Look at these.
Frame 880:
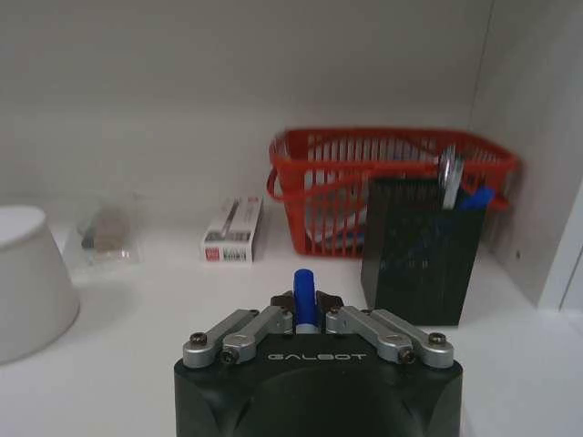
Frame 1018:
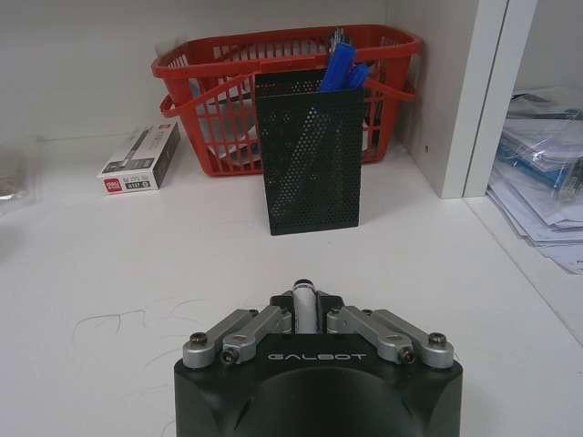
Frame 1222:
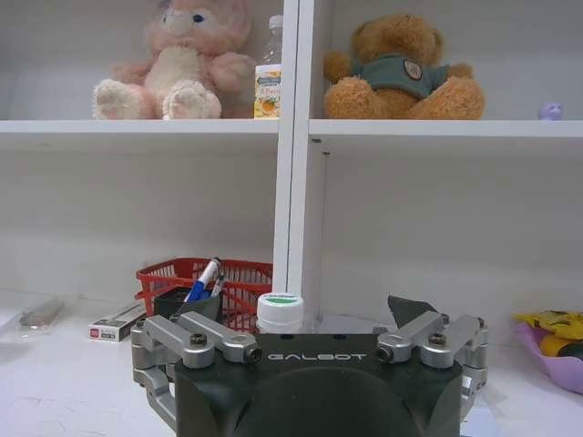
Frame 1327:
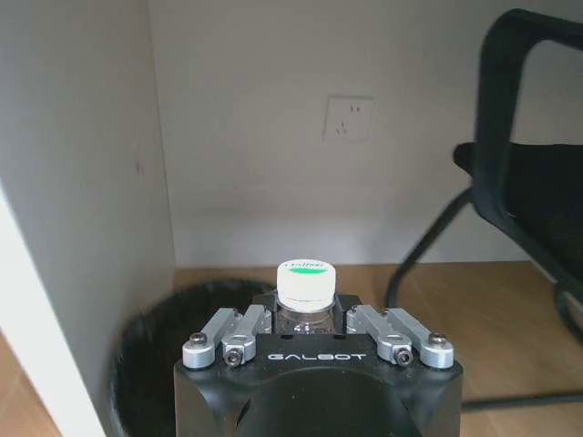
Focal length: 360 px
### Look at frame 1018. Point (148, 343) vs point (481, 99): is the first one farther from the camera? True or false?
False

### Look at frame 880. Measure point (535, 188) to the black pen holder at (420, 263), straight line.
15.1 centimetres

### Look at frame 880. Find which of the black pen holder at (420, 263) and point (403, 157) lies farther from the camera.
Point (403, 157)

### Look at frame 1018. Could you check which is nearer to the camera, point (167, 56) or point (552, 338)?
Point (552, 338)

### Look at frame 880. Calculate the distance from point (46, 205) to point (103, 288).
29.0 centimetres

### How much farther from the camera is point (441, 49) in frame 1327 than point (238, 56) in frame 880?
15.1 centimetres

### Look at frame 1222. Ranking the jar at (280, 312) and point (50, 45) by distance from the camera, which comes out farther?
Point (50, 45)

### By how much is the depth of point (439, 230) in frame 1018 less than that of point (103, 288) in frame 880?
7.7 centimetres

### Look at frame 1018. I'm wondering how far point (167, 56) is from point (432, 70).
25.7 centimetres

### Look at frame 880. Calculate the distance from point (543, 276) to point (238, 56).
42.4 centimetres

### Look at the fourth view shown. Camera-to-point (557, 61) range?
67.0 centimetres

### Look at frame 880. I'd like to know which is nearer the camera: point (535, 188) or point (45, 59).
Point (535, 188)

